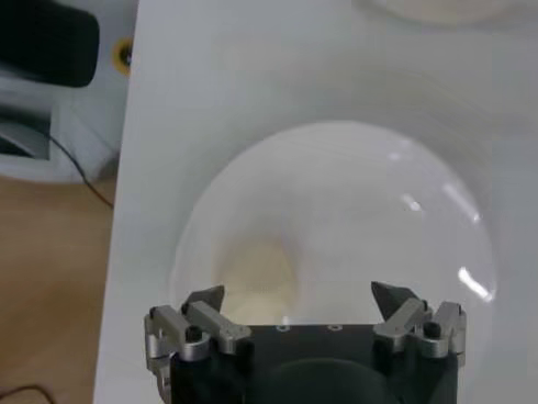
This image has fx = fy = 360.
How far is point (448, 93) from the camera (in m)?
0.372
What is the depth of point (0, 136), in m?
0.810
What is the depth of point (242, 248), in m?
0.342
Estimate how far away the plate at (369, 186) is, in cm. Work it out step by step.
True size ≈ 29.0 cm
Edges: (196, 205), (492, 256)
Size in the image = sqrt((492 - 196)^2 + (256 - 205)^2) = 300 px
Depth = focal length * true size / size in the image = 360 * 29.0 / 300 = 34.8 cm
